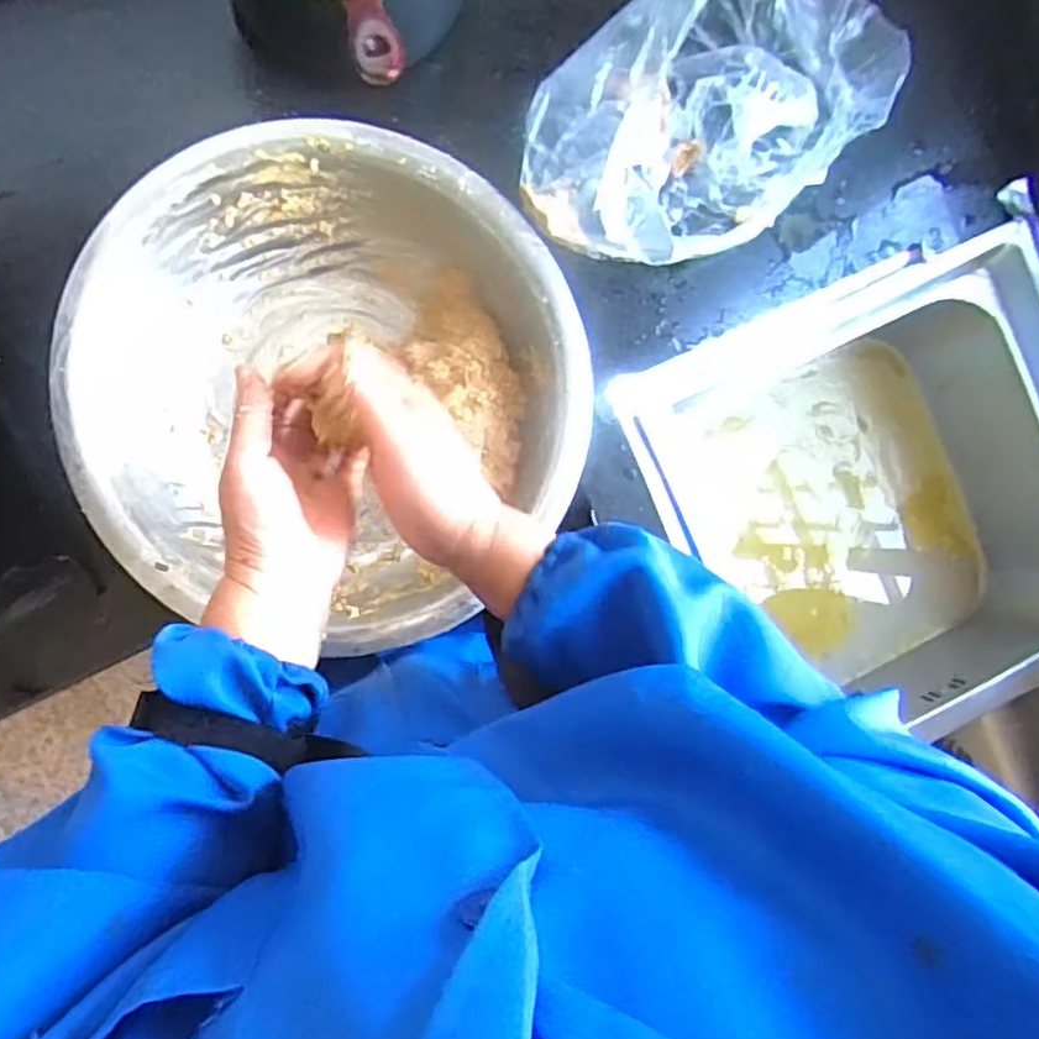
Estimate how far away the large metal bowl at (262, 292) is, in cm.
56.2
